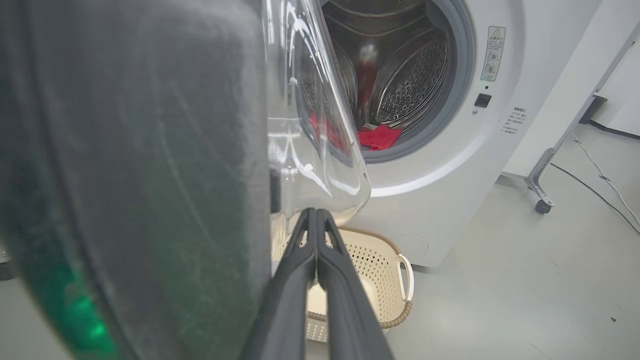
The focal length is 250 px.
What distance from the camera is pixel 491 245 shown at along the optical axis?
0.761 meters

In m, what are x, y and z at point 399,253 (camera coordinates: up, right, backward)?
(-0.114, 0.143, -0.450)

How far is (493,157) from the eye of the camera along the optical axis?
1.323ft

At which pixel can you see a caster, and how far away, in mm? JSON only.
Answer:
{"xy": [543, 209], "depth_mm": 909}

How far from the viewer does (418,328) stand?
1.681ft

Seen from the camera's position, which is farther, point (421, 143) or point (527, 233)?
point (527, 233)

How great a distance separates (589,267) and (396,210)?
2.732ft

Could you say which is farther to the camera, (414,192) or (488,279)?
(488,279)

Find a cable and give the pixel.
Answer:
[602,176]

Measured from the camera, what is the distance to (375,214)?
0.505m

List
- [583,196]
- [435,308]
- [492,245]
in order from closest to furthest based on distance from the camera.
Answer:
[435,308] → [492,245] → [583,196]

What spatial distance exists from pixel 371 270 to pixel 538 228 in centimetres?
79.4

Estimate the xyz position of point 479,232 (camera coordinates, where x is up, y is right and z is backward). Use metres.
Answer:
(-0.135, 0.518, -0.796)

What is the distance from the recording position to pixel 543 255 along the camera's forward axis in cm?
77.6

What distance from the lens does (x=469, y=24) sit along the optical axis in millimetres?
315

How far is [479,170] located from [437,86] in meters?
0.164

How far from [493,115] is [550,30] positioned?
0.121m

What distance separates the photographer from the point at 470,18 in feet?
1.021

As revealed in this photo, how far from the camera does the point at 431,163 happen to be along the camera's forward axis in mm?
432
